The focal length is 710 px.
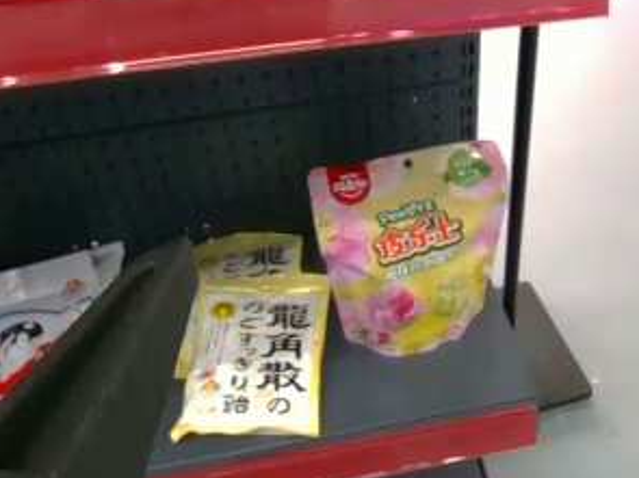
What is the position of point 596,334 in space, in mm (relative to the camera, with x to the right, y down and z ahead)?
(538, 184, 1315)

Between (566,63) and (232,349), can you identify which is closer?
(232,349)

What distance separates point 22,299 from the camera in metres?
0.738

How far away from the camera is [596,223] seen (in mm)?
1530

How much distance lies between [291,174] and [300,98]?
0.092 m

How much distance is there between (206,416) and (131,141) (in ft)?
0.987

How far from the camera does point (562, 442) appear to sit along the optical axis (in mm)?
1152

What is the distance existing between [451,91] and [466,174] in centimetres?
20.3

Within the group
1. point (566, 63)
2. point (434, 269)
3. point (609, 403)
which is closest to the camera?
point (434, 269)

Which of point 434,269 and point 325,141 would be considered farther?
point 325,141

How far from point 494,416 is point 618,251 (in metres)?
0.976

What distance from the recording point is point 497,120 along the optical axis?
1.774m

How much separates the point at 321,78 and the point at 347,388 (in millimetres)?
317

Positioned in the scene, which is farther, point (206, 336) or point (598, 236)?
point (598, 236)

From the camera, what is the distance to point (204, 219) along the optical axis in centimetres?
84.0

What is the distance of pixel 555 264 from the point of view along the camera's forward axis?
57.34 inches

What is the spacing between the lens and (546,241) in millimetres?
1505

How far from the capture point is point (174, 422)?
0.656 meters

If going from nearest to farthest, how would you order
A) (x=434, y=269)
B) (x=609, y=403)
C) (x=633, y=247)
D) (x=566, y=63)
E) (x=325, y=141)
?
(x=434, y=269) < (x=325, y=141) < (x=609, y=403) < (x=633, y=247) < (x=566, y=63)

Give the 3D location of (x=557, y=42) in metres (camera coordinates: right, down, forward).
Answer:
(0.697, -0.572, 2.042)

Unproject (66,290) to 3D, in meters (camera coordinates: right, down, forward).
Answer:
(-0.245, 0.053, 0.742)

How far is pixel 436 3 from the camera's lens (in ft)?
1.192

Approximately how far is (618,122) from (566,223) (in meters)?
0.415
